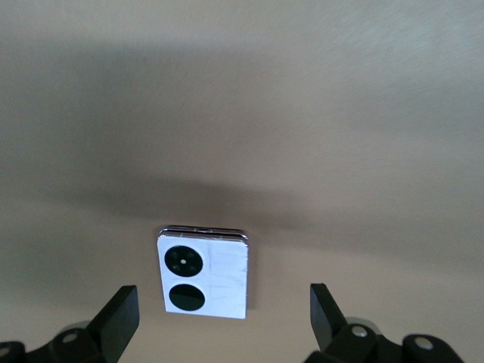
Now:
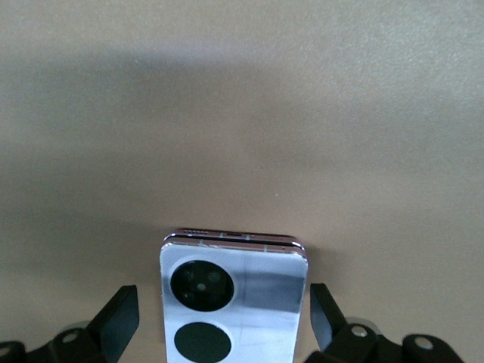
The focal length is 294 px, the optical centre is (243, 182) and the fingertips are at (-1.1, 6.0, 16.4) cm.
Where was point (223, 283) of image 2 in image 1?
[196, 259]
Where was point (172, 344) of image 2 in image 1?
[168, 298]
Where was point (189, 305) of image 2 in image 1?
[176, 273]
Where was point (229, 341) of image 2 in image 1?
[203, 296]
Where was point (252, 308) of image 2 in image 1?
[216, 275]
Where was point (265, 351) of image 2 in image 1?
[227, 302]
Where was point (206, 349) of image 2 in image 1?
[189, 301]
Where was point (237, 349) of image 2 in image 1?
[208, 301]
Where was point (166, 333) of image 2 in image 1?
[164, 291]
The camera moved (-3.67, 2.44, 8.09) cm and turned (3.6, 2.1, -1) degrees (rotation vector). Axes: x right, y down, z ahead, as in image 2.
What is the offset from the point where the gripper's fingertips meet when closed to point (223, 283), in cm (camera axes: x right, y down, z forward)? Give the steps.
Same point in image 1: (196, 259)
Lens distortion: small
With the camera's turn undone = (196, 259) rotated by (-3.6, -2.1, 1) degrees = (182, 279)
Parallax in x = 182 - 223 = -41 px
Pixels from centre = 182 - 243 = -61 px
Depth = (focal length * move right - pixels from centre * move ahead) / parallax = (294 * (-3.67) - (-61) * 8.09) / (-41) = (-1078.98 - (-493.49)) / (-41) = -585.49 / (-41) = 14.3 cm
Right of the camera = (x - centre x) * depth / focal length = (223 - 243) * 14.3 / 294 = -1.0 cm
Down from the camera = (y - centre y) * depth / focal length = (283 - 182) * 14.3 / 294 = 4.9 cm
Offset = (right, down, depth) - fingertips = (-1.0, 4.9, 14.3) - (-1.1, 6.0, 16.4) = (0.1, -1.1, -2.1) cm
Between the fingers? maybe
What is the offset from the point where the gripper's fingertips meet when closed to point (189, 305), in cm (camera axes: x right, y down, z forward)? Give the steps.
Same point in image 1: (176, 273)
Lens distortion: small
With the camera's turn undone = (176, 273) rotated by (-3.6, -2.1, 1) degrees = (161, 293)
Parallax in x = 161 - 189 = -28 px
Pixels from centre = 161 - 243 = -82 px
Depth = (focal length * move right - pixels from centre * move ahead) / parallax = (294 * (-3.67) - (-82) * 8.09) / (-28) = (-1078.98 - (-663.38)) / (-28) = -415.6 / (-28) = 14.8 cm
Right of the camera = (x - centre x) * depth / focal length = (189 - 243) * 14.8 / 294 = -2.7 cm
Down from the camera = (y - centre y) * depth / focal length = (305 - 182) * 14.8 / 294 = 6.2 cm
Offset = (right, down, depth) - fingertips = (-2.7, 6.2, 14.8) - (-1.1, 6.0, 16.4) = (-1.6, 0.2, -1.6) cm
Between the fingers? yes
